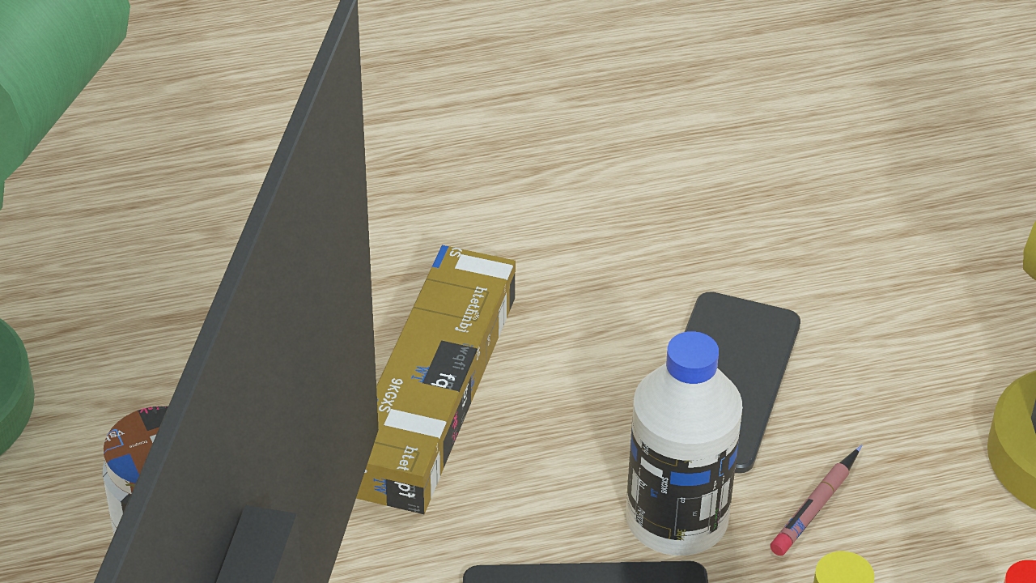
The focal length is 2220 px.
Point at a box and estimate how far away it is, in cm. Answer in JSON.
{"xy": [435, 375], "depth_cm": 143.3}
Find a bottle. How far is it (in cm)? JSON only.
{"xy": [683, 449], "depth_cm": 130.9}
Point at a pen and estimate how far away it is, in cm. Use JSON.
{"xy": [813, 504], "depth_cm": 139.5}
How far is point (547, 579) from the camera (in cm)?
135.4
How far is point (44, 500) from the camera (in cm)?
140.4
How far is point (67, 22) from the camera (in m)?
1.170
